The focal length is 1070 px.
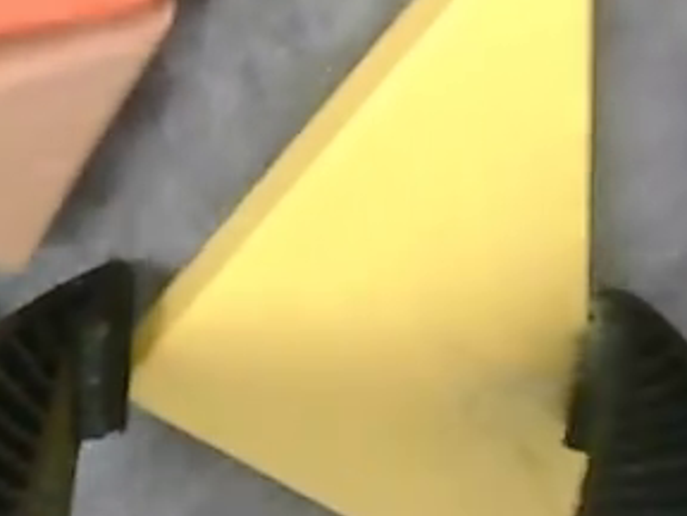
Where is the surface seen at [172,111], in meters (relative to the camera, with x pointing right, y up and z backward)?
(-0.017, 0.015, -0.108)

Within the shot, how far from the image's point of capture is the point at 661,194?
0.12 meters

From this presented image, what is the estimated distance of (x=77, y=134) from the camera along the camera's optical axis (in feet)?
0.34

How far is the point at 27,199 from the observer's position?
10.5cm

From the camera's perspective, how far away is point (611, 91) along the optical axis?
11.0cm

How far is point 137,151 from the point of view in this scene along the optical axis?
11.0 centimetres

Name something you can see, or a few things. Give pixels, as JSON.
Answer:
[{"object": "yellow triangle", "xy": [418, 326]}]

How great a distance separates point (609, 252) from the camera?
4.68 inches

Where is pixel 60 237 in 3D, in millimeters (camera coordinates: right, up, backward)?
(-31, 2, -115)

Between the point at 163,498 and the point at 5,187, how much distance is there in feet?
0.16

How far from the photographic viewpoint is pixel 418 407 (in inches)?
4.72

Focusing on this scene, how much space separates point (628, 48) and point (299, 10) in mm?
33

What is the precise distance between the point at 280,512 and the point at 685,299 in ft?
0.18

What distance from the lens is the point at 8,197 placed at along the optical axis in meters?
0.10

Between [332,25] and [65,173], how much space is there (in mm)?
30
